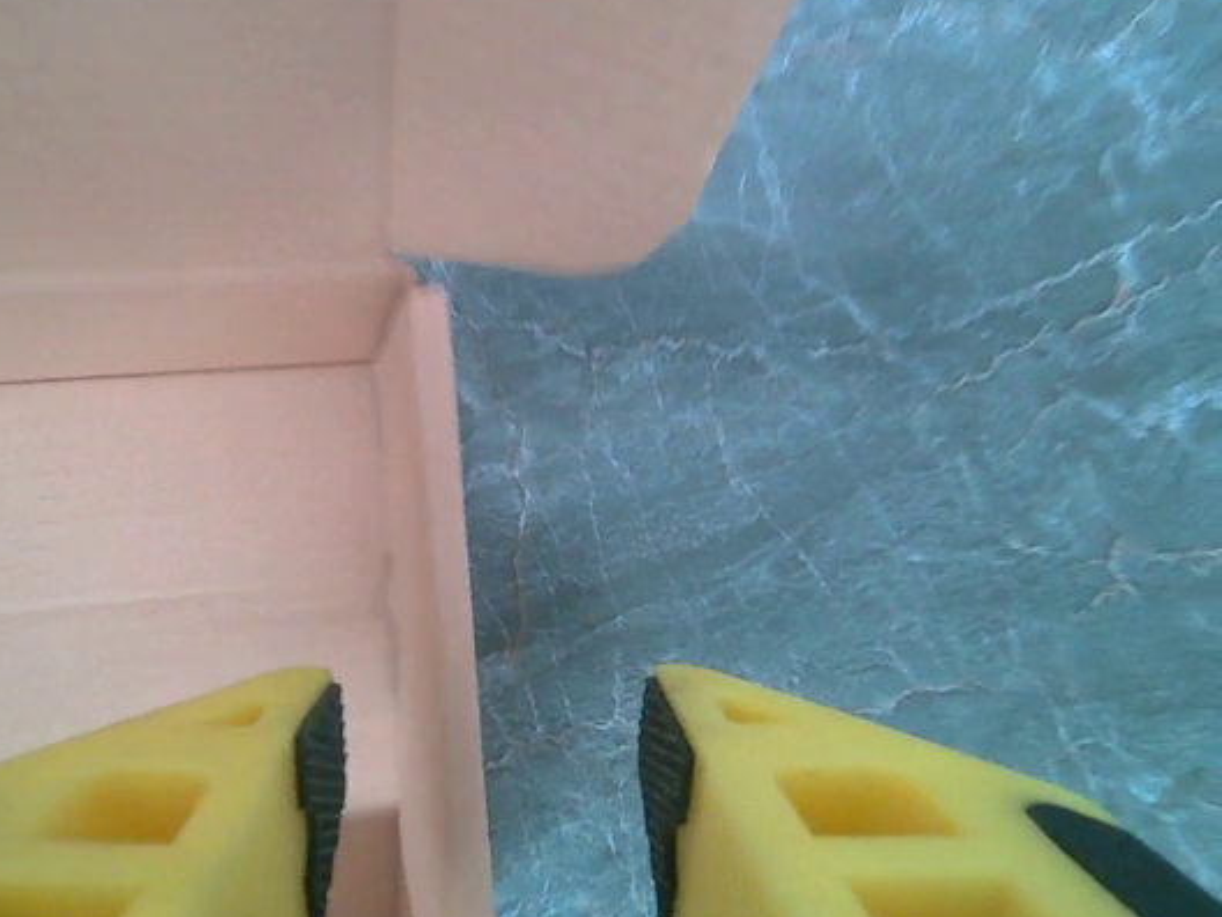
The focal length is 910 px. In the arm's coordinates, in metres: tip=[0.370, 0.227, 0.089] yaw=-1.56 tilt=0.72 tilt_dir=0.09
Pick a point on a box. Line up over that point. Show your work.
Box: pixel (195, 350)
Where the gripper would land: (521, 665)
Gap right in the image ≈ -0.056 m
Gap up in the image ≈ 0.054 m
Image right, in the arm's axes = (cos(yaw), sin(yaw)) = (cos(-1.56), sin(-1.56)) = (0.011, -1.000)
Image up, in the arm's axes = (-sin(yaw), cos(yaw)) = (1.000, 0.011)
Move = gap right × image right + gap up × image up = -0.056 × (0.011, -1.000) + 0.054 × (1.000, 0.011) = (0.053, 0.057) m
Target = tip + move = (0.370, 0.227) + (0.053, 0.057) = (0.423, 0.284) m
Length of the move = √(0.053² + 0.057²) = 0.078 m
Lined up before the move (within 0.02 m)? 0.078 ≥ 0.02, so no
